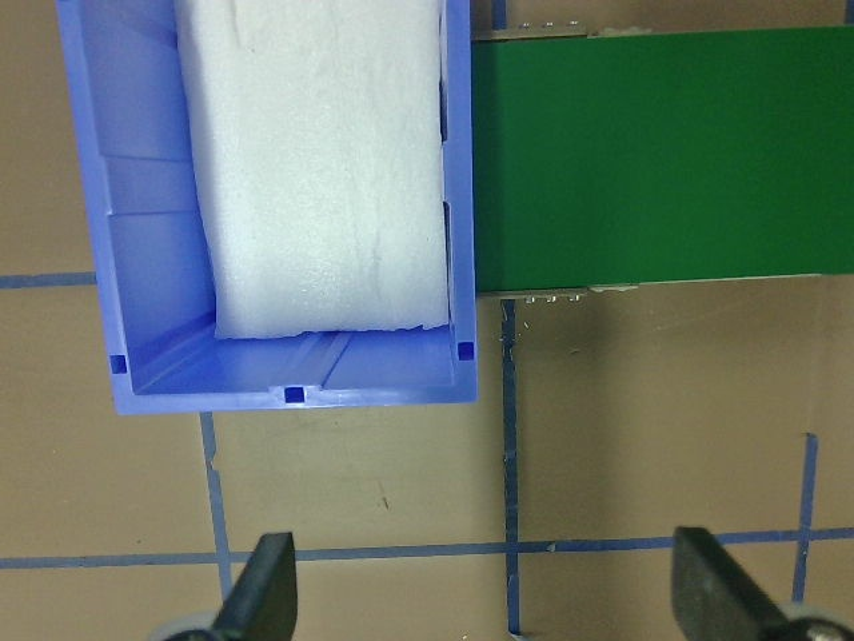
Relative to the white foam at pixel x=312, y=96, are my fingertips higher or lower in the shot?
Lower.
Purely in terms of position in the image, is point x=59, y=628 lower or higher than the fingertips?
Lower.
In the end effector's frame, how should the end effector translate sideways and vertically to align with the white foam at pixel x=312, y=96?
9.2 cm left, 17.7 cm up.
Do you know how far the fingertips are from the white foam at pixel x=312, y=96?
~33.5 cm.
